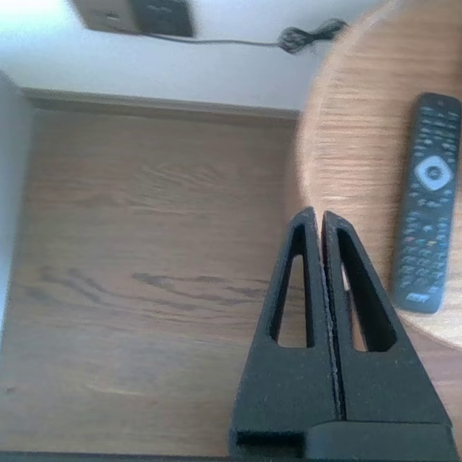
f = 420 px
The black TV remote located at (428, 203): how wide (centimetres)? Somewhere near 5.0 centimetres.
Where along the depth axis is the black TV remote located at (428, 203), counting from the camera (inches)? It's roughly 15.5 inches from the lens.
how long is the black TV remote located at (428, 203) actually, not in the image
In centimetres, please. Approximately 21.5 centimetres.
